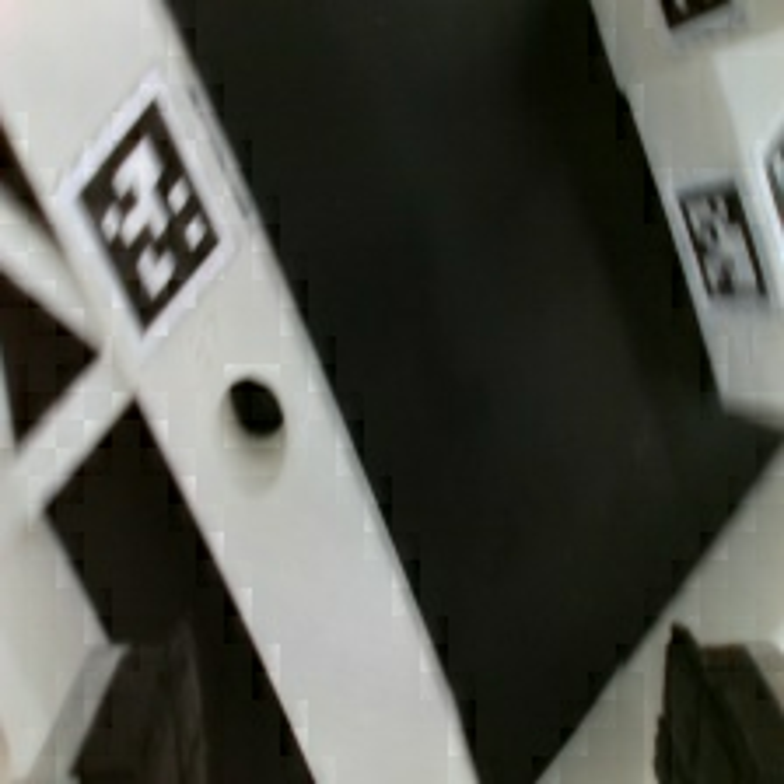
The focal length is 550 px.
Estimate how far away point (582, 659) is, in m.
0.171
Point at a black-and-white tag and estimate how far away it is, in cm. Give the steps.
Location: (719, 232)
Opposite edges: (694, 254), (751, 236)
Apparent size = √((751 - 694)² + (254 - 236)²) = 60 px
Real size ≈ 1.6 cm
Distance = focal length · real size / apparent size = 550 · 1.6 / 60 = 14.7 cm
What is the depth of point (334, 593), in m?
0.127
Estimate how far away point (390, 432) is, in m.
0.155
